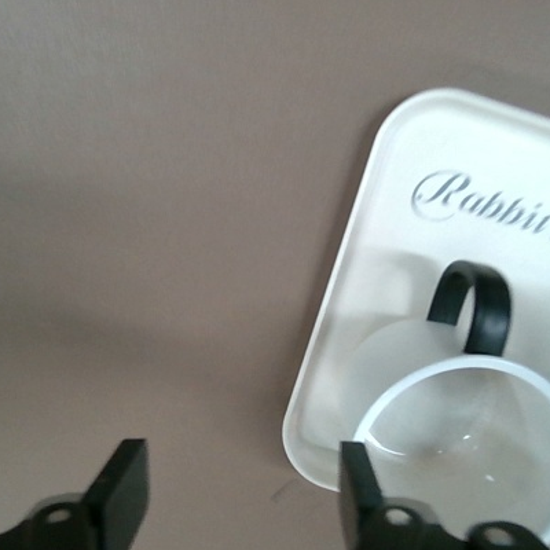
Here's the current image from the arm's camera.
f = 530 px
Prompt: If the picture were mirrored top-to-bottom, would the cup at (468, 435) then sit nearer the bottom edge than the black loop handle at (488, 329)?
Response: no

Prompt: Which half, top or bottom, does the black loop handle at (488, 329) occupy after the frame is given a three-quarter turn anticlockwise?
Response: bottom

